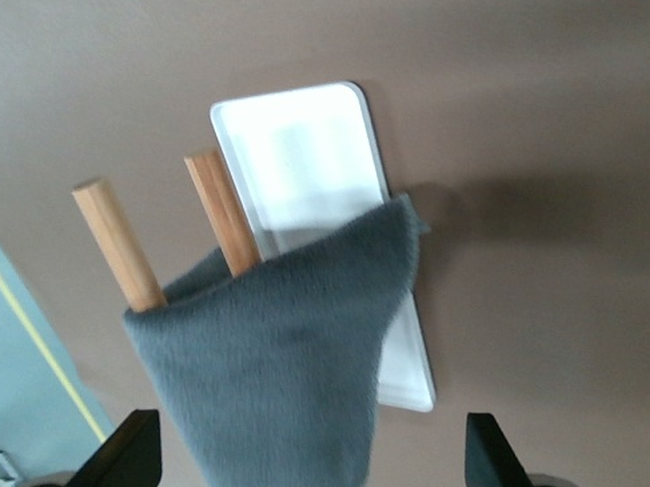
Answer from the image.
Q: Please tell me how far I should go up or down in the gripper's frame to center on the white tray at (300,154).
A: up: 9.2 cm
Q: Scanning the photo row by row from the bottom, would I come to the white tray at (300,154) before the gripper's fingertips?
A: no
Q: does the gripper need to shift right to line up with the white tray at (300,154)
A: no
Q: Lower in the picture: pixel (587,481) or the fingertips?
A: pixel (587,481)
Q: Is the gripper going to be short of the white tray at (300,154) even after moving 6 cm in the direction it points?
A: yes
